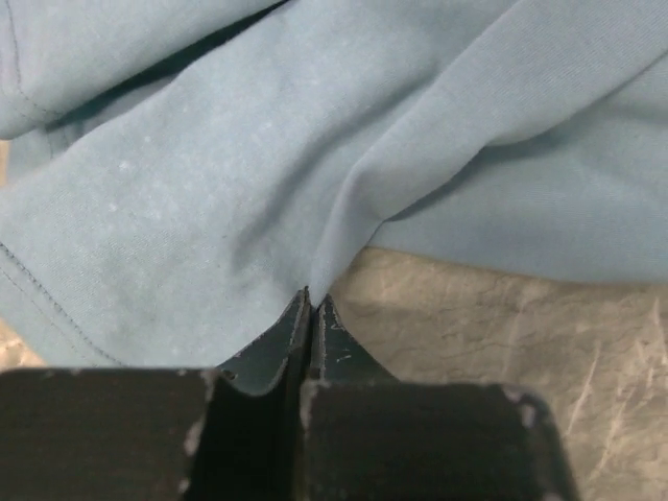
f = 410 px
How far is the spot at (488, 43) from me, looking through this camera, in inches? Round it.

About 4 inches.

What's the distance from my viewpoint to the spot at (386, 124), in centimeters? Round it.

About 13 centimeters.

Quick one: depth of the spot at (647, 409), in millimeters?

About 145 millimeters.

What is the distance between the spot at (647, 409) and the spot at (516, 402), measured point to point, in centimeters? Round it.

About 16 centimeters.

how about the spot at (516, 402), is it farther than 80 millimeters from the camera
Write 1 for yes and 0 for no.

0

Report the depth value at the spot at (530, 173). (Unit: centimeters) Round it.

About 13 centimeters.

